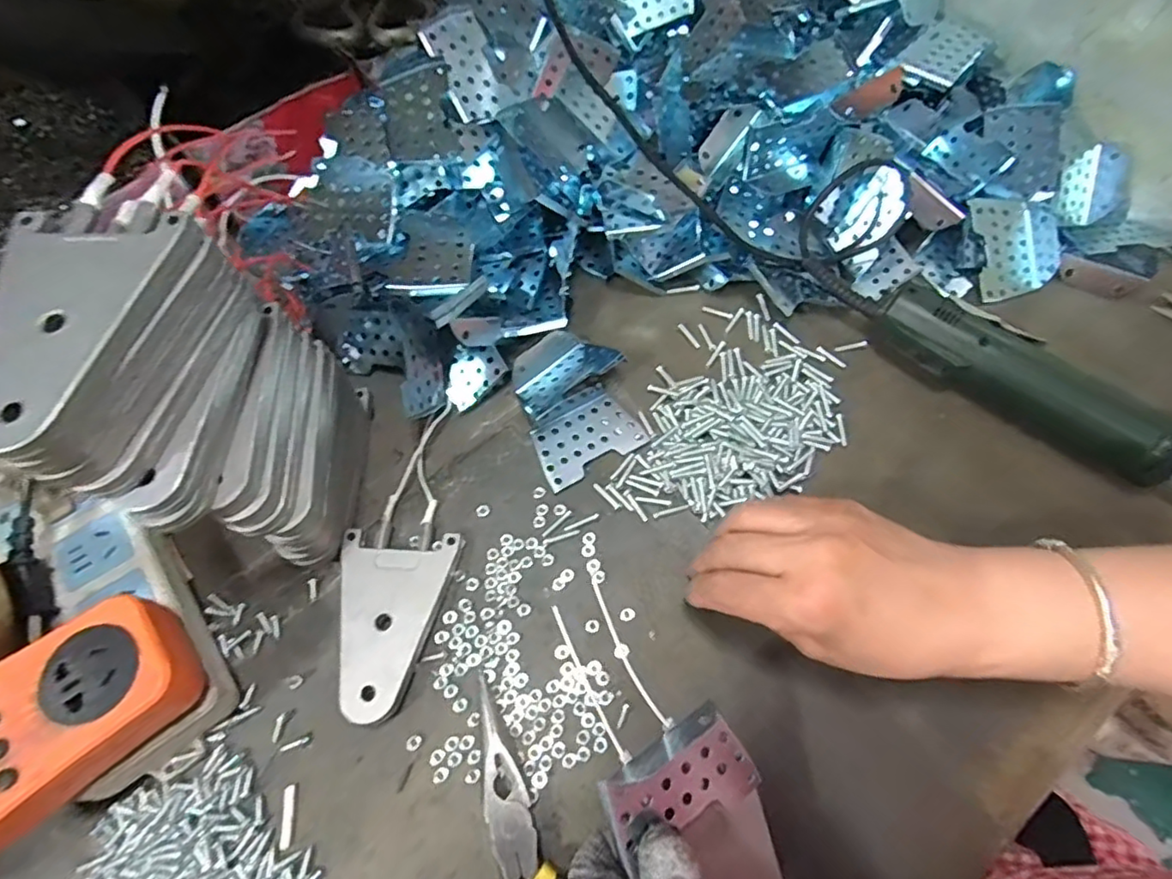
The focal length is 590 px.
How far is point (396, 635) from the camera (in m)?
0.323
